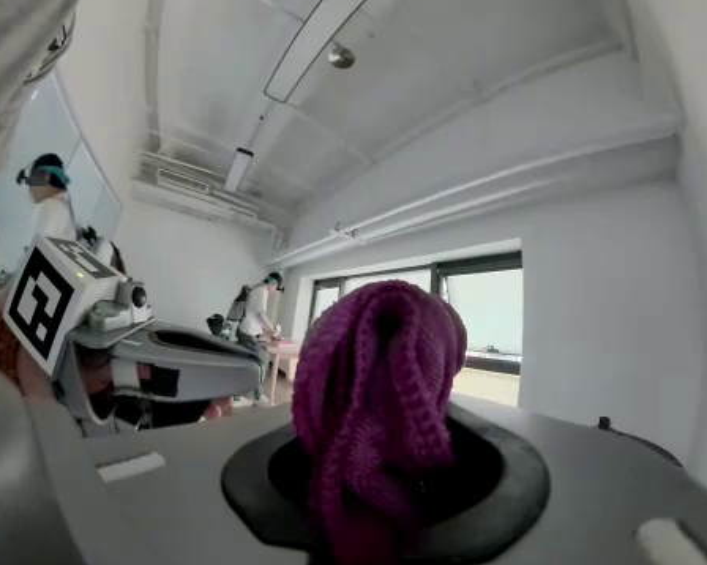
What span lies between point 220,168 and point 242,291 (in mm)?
2568

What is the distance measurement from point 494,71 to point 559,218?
147.0 cm

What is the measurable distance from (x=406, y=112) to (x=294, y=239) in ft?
9.650

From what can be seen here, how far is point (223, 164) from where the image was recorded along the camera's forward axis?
356.2cm

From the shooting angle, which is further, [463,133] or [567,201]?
[463,133]

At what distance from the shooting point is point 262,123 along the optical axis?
2605mm

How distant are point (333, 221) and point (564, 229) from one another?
8.963 feet

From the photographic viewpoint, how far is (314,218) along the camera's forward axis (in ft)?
12.692

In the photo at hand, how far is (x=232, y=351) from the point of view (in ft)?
0.525

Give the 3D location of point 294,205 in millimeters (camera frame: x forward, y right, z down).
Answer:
(4600, -1198, -1505)

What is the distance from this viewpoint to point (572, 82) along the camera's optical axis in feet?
3.189

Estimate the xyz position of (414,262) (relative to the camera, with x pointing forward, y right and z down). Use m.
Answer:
(2.263, 0.592, -0.193)

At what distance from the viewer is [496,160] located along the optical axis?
147.3 cm

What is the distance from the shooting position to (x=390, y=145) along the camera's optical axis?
256.1 centimetres

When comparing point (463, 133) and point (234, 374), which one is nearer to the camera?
point (234, 374)

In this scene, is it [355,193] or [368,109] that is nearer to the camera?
[368,109]

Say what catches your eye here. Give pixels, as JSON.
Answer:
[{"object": "cloth", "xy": [376, 393]}]

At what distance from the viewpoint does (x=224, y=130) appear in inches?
109.15
